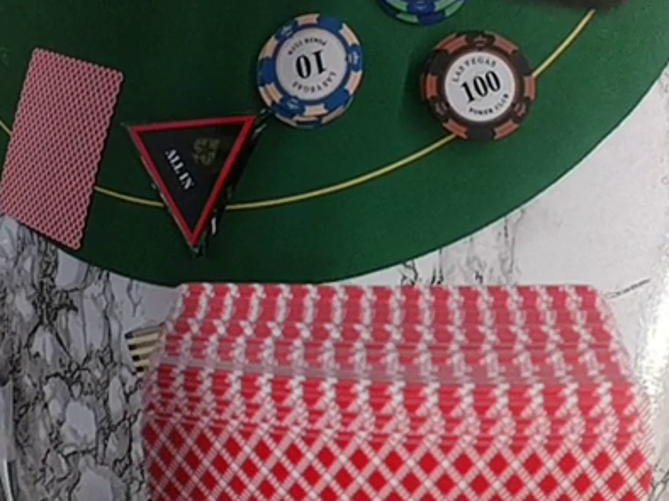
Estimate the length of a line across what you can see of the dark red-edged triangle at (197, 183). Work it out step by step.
Real size ~ 5.3 cm
Edges: (192, 121), (203, 248)
Size in the image = sqrt((203 - 192)**2 + (248 - 121)**2) = 127 px
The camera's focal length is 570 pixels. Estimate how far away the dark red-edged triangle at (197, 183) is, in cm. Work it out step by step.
Distance from the camera = focal length * real size / size in the image = 570 * 5.3 / 127 = 23.8 cm
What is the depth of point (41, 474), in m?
0.27
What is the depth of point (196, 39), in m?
0.24
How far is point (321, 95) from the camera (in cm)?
21.3
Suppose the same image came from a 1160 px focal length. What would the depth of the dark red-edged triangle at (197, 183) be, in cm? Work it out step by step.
Distance from the camera = focal length * real size / size in the image = 1160 * 5.3 / 127 = 48.4 cm
